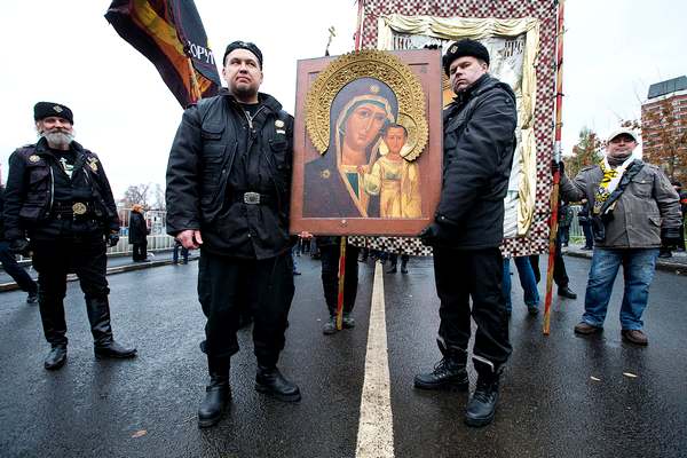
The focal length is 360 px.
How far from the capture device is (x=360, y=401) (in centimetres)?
223

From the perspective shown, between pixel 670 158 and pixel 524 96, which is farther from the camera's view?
pixel 670 158

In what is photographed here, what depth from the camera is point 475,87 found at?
228 centimetres

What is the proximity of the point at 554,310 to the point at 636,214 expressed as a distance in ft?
5.66

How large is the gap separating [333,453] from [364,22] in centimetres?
430

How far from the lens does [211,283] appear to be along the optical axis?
224cm

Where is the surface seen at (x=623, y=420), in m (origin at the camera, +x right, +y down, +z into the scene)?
(1.57, 1.08, 2.02)

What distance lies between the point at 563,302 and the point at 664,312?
1.11m

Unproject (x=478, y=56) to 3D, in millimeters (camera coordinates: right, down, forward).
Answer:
(848, -1086, 2268)

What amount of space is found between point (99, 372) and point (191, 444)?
144 centimetres

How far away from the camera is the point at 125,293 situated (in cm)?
616

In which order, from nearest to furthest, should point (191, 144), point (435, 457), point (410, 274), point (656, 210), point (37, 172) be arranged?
point (435, 457) → point (191, 144) → point (37, 172) → point (656, 210) → point (410, 274)

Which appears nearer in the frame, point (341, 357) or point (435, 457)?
point (435, 457)

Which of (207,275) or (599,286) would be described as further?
(599,286)

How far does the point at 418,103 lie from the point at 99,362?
3.18m

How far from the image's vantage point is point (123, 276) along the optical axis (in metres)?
8.53

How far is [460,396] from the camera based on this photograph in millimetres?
2340

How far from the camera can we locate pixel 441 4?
4.13 meters

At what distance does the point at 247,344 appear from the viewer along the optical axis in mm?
3410

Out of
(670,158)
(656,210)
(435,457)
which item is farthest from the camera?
(670,158)

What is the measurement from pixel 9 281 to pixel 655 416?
9601 mm

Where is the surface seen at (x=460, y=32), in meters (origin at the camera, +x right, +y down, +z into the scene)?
(1.34, -2.24, 4.11)

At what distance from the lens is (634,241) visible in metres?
3.53
